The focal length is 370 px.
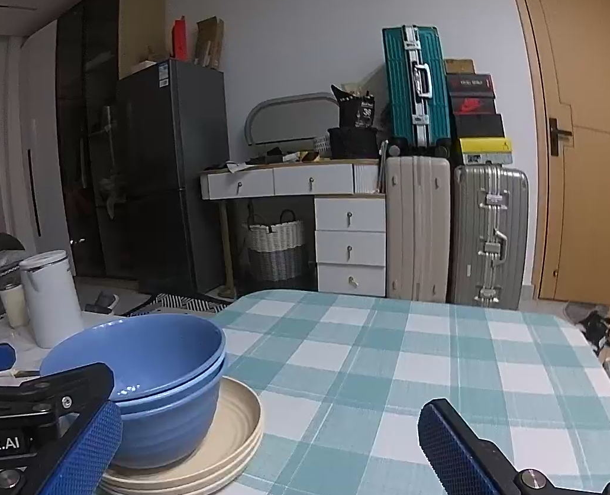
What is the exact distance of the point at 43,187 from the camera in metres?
2.44

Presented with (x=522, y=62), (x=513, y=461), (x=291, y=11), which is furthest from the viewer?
(x=291, y=11)

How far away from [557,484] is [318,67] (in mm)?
2216

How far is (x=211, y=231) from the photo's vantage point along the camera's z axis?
2.10 metres

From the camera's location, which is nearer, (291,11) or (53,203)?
(291,11)

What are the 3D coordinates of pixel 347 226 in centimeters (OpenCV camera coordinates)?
(19.6, -10.1, 169.3)

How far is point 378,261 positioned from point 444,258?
0.31 metres

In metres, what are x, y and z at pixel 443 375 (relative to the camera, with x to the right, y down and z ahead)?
(0.185, 0.160, 0.430)

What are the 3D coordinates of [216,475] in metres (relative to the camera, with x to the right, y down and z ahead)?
(-0.067, 0.178, 0.238)

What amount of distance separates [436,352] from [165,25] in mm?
2873

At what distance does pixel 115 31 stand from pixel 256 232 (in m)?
1.77

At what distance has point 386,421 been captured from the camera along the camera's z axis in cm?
34.7

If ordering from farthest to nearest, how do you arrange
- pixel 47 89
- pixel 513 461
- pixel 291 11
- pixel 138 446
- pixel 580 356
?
pixel 47 89, pixel 291 11, pixel 580 356, pixel 513 461, pixel 138 446

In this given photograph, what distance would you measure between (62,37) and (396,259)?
2.96 metres

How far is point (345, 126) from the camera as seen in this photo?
1642 mm

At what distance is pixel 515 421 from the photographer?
0.32m

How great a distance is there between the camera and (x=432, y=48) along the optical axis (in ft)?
4.60

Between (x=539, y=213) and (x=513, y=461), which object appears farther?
(x=539, y=213)

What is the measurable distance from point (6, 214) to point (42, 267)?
2.86m

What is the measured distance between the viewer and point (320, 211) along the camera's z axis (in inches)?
67.91

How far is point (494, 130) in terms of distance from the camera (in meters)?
1.46

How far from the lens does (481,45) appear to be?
1650mm

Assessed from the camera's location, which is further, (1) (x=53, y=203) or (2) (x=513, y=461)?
(1) (x=53, y=203)
